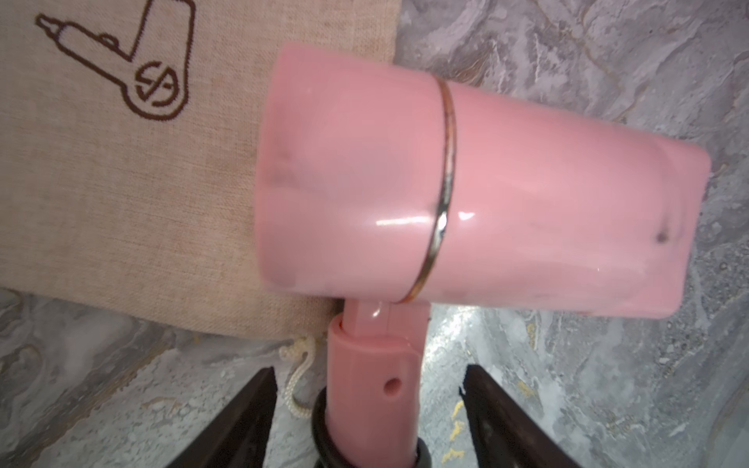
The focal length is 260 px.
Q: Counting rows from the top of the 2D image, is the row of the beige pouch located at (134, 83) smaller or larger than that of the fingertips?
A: Smaller.
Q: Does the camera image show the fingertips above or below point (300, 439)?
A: Above.
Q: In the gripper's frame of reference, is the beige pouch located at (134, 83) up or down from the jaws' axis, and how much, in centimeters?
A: Up 9.0 centimeters.
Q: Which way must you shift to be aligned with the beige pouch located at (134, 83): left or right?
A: Left.
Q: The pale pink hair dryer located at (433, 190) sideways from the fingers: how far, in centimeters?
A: Right 1.4 centimeters.
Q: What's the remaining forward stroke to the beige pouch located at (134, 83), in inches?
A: 2.6 inches.
